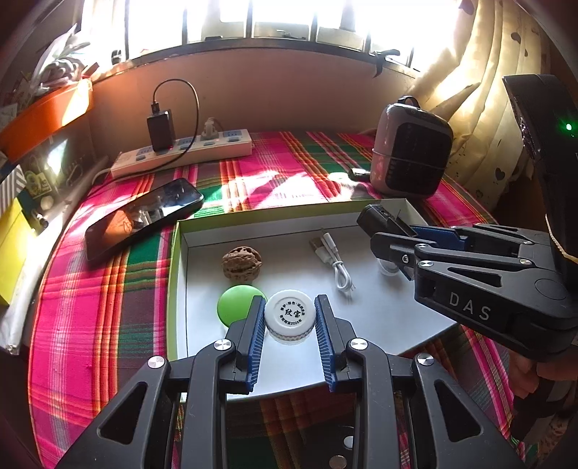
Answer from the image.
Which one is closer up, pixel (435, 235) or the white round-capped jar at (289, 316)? The white round-capped jar at (289, 316), I think.
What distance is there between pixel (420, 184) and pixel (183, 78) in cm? About 48.7 cm, straight-line.
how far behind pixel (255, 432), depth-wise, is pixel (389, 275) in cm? Something like 8.5 cm.
